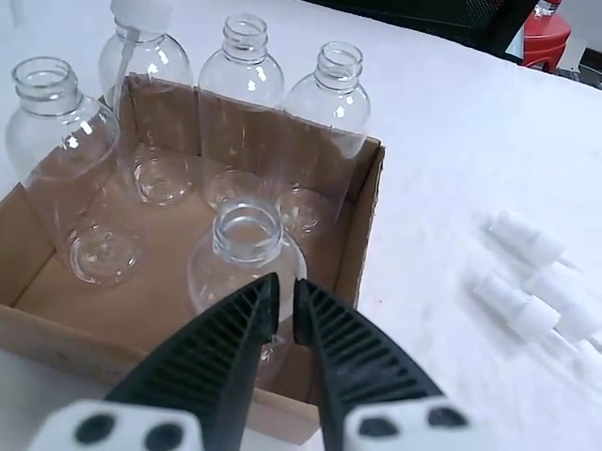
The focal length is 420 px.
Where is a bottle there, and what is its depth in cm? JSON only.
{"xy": [326, 105], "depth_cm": 19.5}
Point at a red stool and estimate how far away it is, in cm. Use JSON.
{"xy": [546, 32], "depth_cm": 121.4}
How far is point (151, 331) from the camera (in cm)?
22.0
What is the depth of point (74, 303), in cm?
22.2
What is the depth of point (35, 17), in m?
0.363
